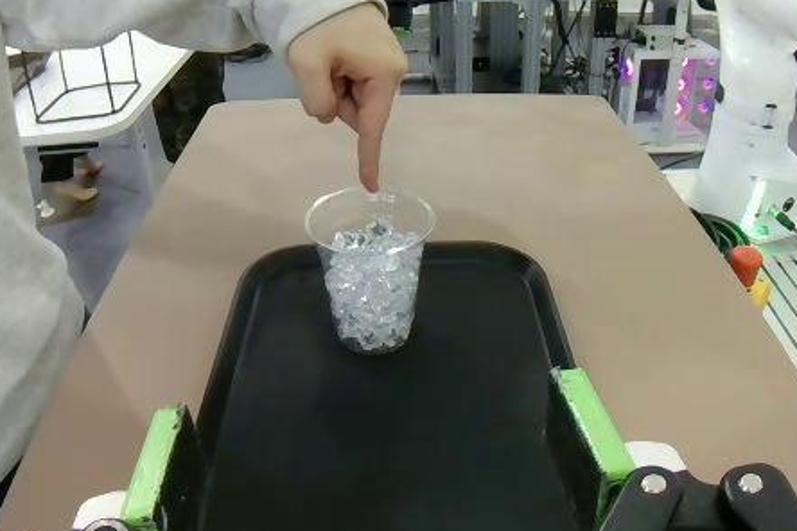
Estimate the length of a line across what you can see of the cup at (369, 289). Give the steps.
Actual size ≈ 12.2 cm
Opposite edges: (369, 192), (369, 354)
Apparent size = 354 - 192 = 162 px
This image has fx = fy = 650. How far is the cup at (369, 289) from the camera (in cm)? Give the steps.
Depth = focal length × actual size / apparent size = 650 × 12.2 / 162 = 49.0 cm
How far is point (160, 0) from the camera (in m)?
0.452
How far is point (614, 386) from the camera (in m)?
0.452
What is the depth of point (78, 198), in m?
2.369
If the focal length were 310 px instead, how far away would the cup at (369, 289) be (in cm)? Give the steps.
Depth = focal length × actual size / apparent size = 310 × 12.2 / 162 = 23.3 cm
